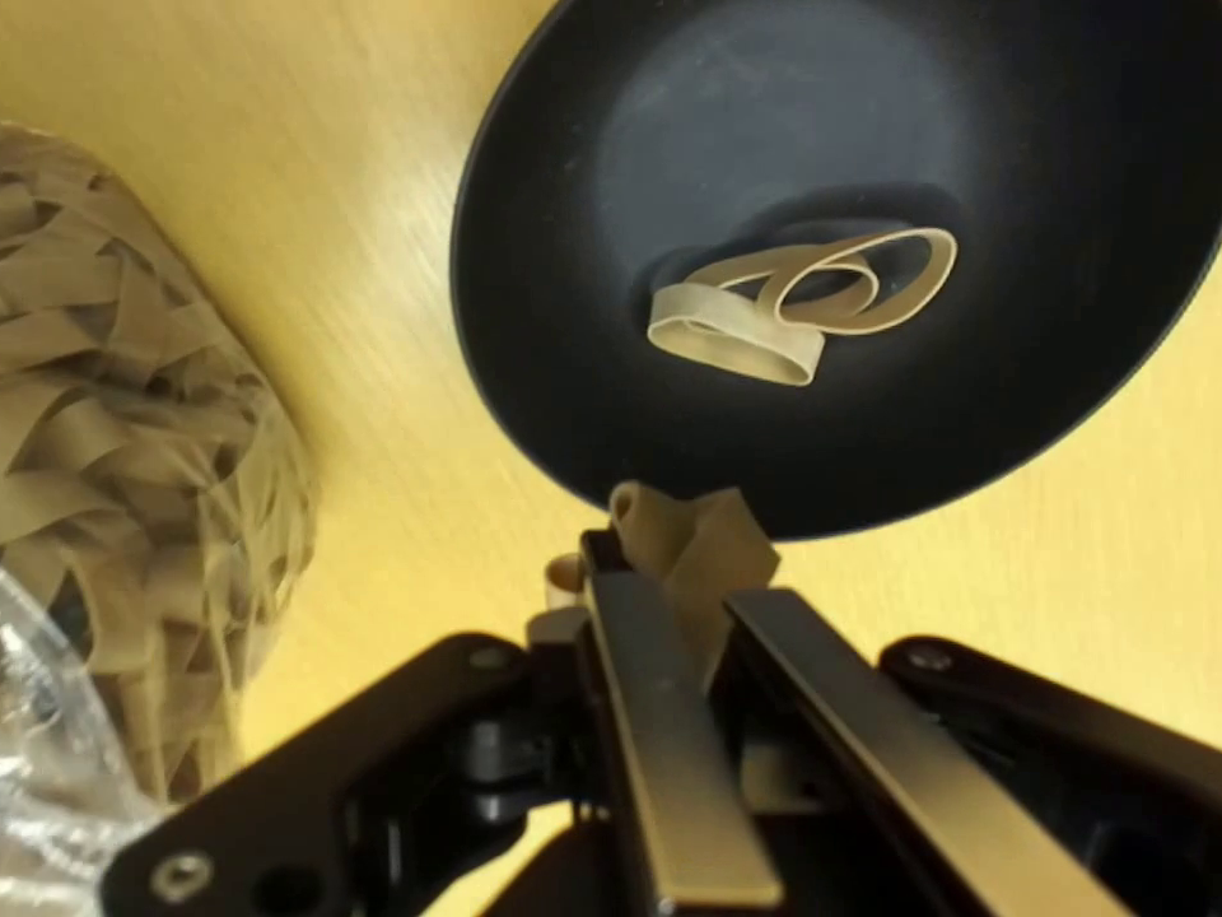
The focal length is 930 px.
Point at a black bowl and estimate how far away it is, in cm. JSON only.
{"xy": [709, 129], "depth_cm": 25.4}
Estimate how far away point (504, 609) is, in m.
0.39
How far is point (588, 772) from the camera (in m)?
0.11
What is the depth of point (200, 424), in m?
0.24
